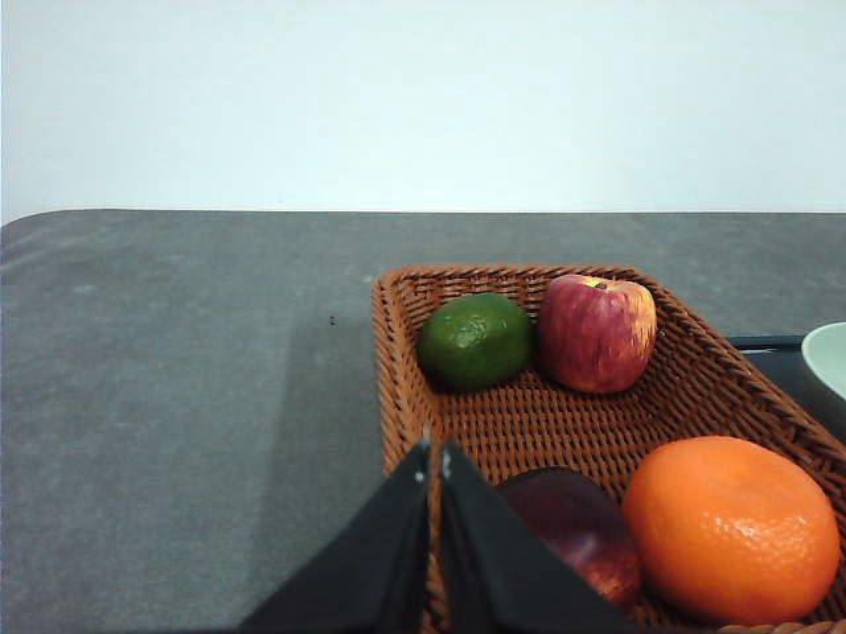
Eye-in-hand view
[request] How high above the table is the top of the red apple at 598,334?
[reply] Its top is 3.2 inches up.
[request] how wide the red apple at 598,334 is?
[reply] About 2.7 inches.
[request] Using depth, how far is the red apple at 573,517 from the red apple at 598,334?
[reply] Close to 6.1 inches.
